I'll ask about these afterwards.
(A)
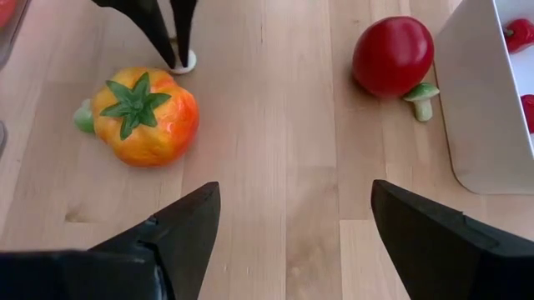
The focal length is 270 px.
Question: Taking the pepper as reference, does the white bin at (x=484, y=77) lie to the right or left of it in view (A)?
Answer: Right.

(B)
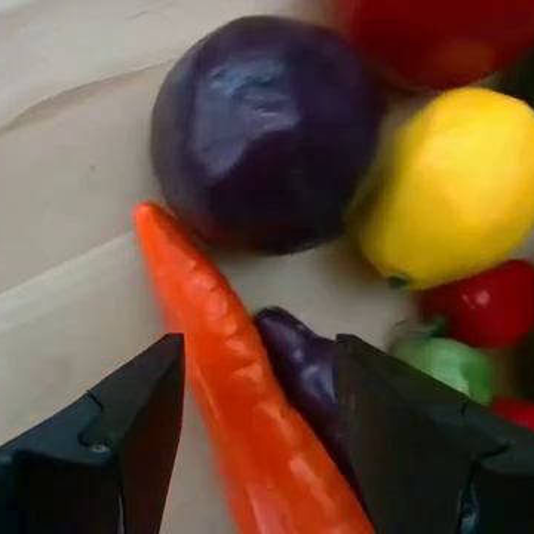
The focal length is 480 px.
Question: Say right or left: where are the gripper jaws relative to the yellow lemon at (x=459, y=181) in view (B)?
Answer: Left.

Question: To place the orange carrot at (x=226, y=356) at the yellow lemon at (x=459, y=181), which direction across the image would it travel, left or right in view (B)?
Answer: Right.

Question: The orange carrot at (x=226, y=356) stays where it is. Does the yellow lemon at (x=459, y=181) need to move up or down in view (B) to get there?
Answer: Down.

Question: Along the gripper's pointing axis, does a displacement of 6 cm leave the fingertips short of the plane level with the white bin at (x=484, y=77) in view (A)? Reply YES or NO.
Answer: YES.

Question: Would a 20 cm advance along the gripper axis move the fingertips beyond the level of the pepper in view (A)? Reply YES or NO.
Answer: YES.

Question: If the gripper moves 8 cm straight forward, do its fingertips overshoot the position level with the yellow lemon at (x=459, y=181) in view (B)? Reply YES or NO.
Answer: YES.

